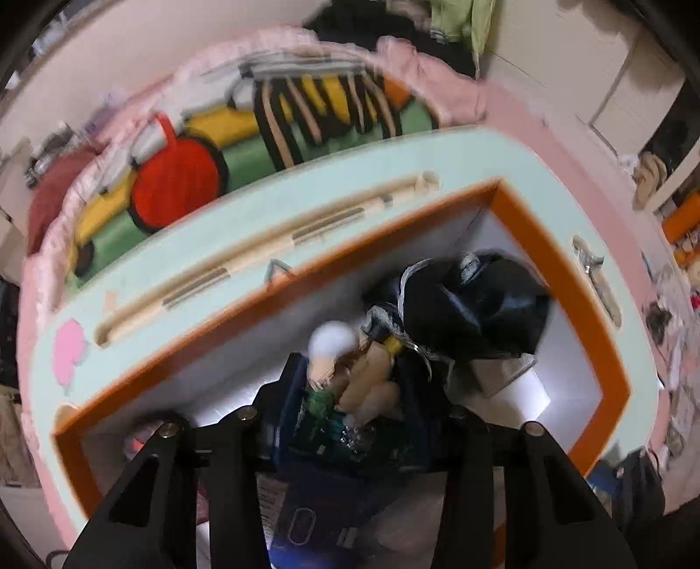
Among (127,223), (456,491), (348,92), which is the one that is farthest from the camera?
(348,92)

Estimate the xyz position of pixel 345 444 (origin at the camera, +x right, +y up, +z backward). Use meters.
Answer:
(-0.001, -0.064, -0.102)

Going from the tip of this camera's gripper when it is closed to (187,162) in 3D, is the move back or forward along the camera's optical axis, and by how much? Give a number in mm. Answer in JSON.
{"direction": "forward", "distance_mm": 23}

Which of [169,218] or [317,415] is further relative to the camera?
[169,218]

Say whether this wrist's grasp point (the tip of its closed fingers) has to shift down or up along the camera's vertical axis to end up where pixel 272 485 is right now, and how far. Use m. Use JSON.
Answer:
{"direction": "down", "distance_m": 0.053}

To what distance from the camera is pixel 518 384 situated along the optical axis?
0.135 meters

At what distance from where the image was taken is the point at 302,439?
9.8cm

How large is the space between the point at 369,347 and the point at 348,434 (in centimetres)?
3.9

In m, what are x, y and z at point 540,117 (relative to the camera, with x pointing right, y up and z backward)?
(0.648, 0.591, -0.580)

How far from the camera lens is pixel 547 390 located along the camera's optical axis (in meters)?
0.133

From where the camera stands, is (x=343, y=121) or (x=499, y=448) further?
(x=343, y=121)

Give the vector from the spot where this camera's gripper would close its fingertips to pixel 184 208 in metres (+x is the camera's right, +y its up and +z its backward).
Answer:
(-0.117, 0.095, -0.031)

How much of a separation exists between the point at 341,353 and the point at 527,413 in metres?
0.127

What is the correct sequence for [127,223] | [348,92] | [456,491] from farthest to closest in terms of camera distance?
[348,92]
[127,223]
[456,491]

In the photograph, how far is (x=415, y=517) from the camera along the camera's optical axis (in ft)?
0.350

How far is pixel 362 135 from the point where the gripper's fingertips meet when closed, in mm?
173

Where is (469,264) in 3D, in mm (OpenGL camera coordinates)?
(46, 11, -95)

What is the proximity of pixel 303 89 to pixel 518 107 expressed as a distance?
2.773 ft

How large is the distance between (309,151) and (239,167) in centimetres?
5.3

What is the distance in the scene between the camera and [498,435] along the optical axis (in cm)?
6.7

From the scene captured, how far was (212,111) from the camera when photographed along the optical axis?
0.496ft

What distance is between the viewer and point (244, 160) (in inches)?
6.54

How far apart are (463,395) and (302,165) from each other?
0.612 ft

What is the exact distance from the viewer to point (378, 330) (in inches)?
4.38

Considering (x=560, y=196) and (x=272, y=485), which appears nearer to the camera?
(x=272, y=485)

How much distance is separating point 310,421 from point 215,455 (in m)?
0.049

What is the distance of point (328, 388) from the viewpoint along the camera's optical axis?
103mm
